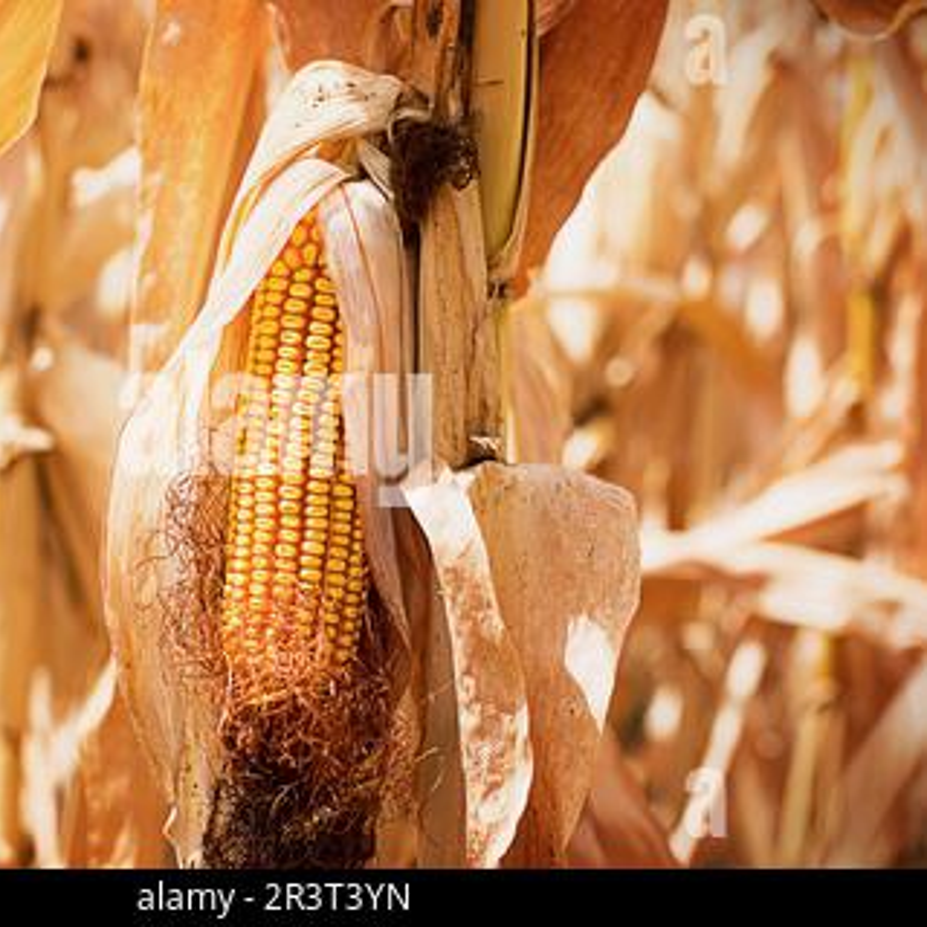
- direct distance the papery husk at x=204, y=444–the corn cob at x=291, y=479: 0.04 metres
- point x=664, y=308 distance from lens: 1.30 metres
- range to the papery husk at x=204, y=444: 1.08 metres
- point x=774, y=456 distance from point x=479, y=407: 0.25 metres
